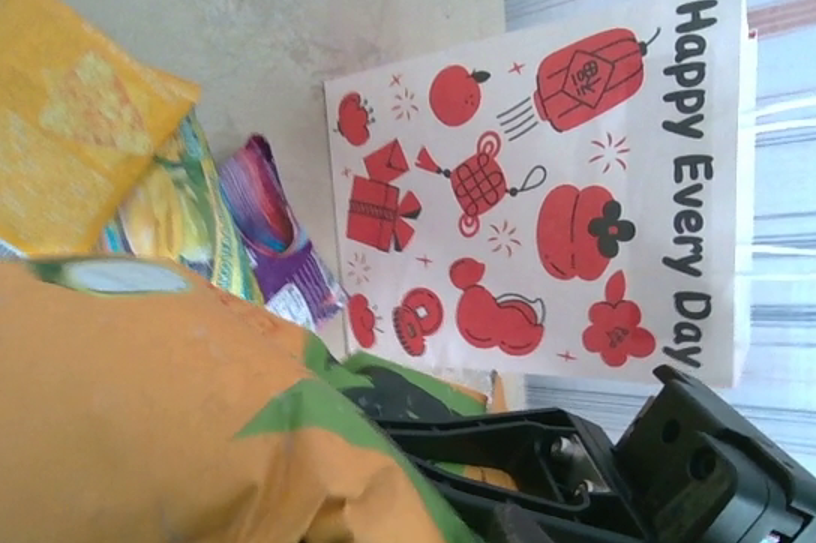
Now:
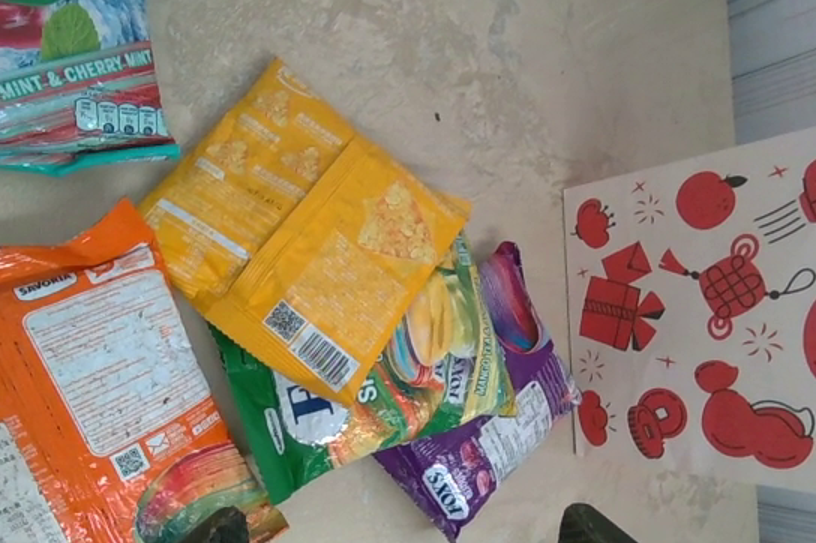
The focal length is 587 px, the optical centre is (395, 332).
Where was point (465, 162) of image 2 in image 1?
[203, 40]
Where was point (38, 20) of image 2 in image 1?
out of view
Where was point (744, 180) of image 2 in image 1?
[488, 76]
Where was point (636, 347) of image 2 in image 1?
[398, 247]
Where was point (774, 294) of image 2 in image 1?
[513, 191]
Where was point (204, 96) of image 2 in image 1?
out of view
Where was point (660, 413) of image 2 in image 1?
[421, 311]
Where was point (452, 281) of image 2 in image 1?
[178, 175]
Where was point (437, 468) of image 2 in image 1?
hidden
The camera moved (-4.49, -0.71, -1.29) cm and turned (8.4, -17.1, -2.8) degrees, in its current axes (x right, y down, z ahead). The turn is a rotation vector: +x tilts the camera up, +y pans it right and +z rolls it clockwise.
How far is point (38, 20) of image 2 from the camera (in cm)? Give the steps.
In image 1: out of view, so can't triangulate
Depth ≈ 21.6 cm
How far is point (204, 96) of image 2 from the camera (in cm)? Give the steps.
In image 1: out of view, so can't triangulate
Depth ≈ 28.8 cm
